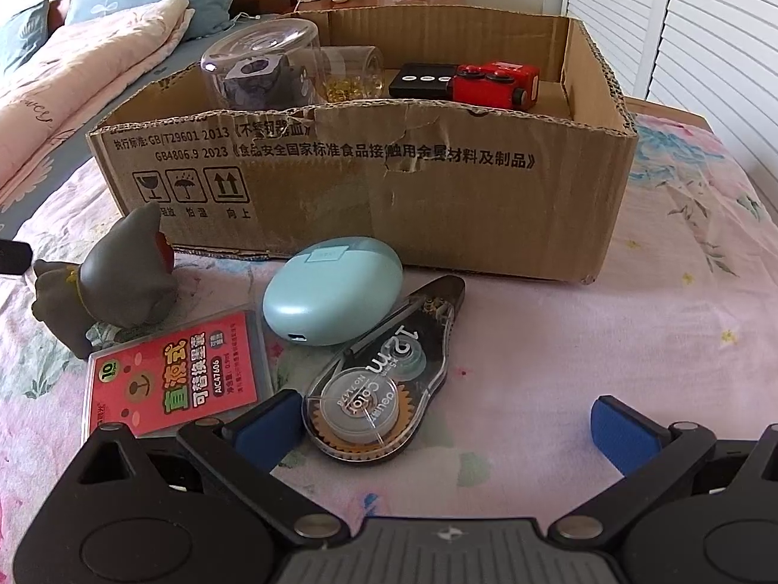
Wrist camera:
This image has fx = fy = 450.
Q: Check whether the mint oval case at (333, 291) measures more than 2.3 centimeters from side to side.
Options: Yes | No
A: Yes
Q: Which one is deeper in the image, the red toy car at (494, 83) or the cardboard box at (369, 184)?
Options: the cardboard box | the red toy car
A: the red toy car
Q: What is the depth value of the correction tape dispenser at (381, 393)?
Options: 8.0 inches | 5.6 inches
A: 5.6 inches
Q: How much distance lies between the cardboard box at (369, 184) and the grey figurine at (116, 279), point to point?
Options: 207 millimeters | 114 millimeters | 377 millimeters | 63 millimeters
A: 114 millimeters
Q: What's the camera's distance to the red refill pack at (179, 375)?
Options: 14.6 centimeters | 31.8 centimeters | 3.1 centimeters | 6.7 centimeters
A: 14.6 centimeters
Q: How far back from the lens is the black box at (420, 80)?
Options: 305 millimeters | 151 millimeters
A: 305 millimeters
